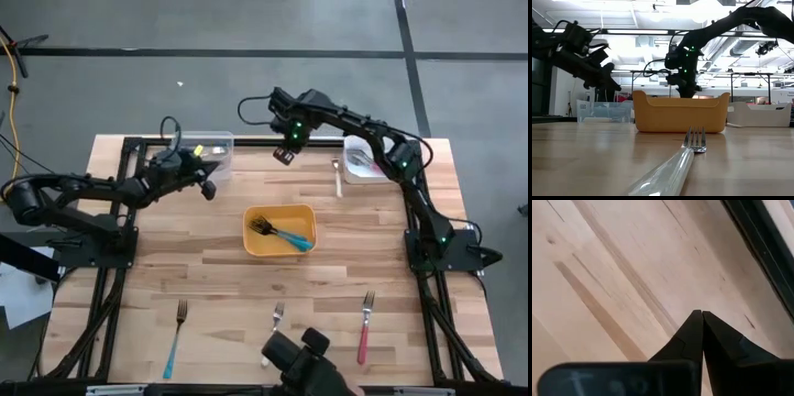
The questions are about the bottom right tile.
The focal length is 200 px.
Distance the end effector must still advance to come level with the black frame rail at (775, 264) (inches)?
Around 2.1 in
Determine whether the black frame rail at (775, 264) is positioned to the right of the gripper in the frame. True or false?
True
